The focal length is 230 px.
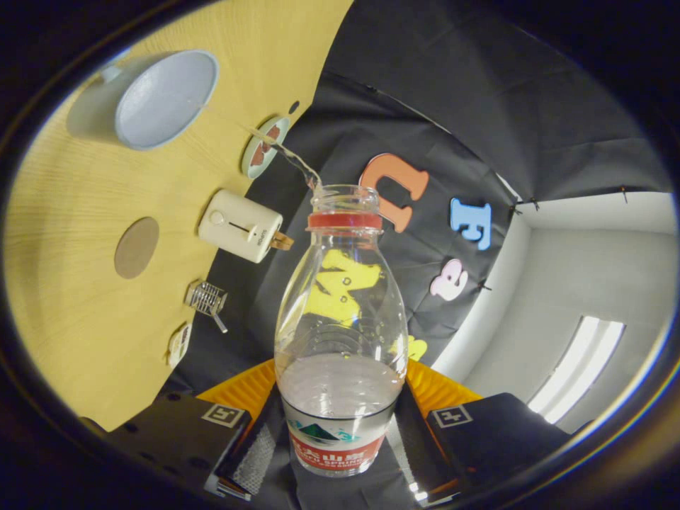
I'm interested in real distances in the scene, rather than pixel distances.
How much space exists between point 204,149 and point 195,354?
941 millimetres

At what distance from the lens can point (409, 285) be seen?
1.063 meters

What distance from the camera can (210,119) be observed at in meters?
0.237

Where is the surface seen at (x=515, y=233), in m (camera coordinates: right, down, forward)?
(1.388, -0.213, 1.457)

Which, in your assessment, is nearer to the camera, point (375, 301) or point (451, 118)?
point (375, 301)

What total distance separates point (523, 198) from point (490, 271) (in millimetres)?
597

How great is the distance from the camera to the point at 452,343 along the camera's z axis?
1.398 m

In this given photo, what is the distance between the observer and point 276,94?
369 millimetres

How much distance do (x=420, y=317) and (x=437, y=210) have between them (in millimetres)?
636

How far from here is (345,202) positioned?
9.3 cm

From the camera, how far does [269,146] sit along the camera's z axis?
57.1 cm

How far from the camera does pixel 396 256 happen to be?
1.001m

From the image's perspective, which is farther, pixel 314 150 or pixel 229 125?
pixel 314 150

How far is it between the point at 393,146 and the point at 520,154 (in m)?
0.681

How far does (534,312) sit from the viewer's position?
1412 millimetres

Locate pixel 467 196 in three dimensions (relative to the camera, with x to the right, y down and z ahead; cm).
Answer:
(67.3, -36.3, 107.1)

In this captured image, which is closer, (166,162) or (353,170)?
(166,162)
